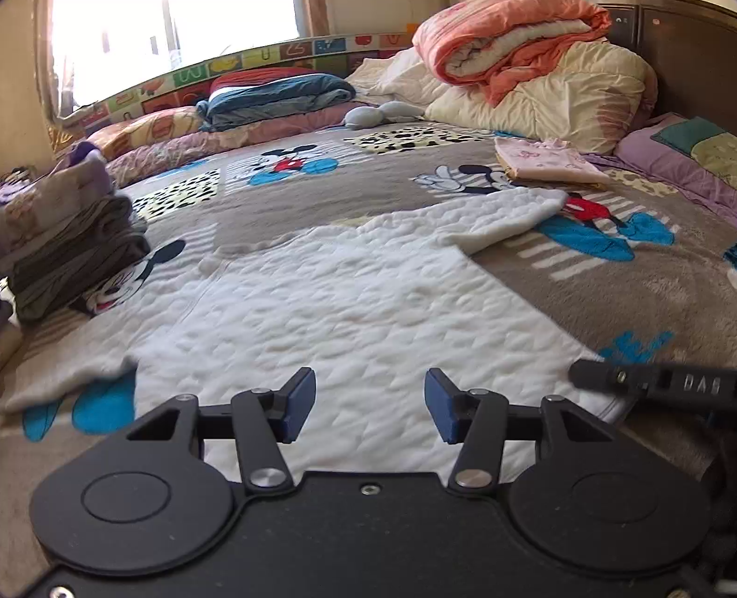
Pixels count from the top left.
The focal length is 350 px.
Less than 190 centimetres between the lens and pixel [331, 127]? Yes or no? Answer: yes
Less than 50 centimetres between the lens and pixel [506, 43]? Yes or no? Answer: no
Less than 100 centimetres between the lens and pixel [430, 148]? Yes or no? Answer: yes
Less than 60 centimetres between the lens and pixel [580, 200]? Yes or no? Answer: yes
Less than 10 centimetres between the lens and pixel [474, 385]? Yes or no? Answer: no
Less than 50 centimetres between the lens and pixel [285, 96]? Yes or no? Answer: no
